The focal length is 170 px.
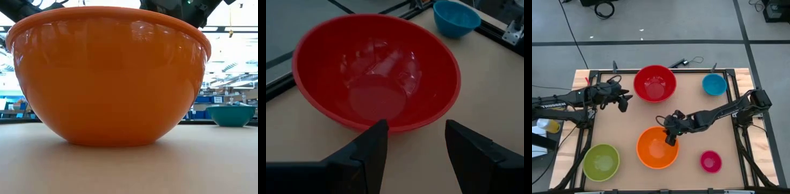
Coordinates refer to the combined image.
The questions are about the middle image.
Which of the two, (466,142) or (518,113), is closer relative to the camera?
(466,142)

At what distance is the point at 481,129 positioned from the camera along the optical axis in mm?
365

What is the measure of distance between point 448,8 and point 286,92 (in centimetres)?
55.3

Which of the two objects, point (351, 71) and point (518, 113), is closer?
point (351, 71)

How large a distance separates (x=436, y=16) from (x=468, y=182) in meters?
0.546

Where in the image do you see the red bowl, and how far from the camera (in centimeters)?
[376, 75], 36.8 centimeters

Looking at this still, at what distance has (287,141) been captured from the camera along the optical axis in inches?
11.69

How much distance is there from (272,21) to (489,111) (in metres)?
2.412

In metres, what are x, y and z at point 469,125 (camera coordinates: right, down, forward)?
(0.161, 0.062, 0.367)

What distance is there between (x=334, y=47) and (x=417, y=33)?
163 millimetres

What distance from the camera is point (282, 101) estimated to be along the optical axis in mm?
340

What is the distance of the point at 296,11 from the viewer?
2179 mm

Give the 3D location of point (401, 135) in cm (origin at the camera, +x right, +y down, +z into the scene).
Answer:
(1.3, 7.3, 33.2)

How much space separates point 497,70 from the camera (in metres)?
0.500

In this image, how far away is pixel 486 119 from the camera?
385 mm

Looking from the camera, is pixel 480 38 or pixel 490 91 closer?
pixel 490 91

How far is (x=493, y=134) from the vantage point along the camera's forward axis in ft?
1.188

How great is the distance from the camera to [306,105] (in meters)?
0.342
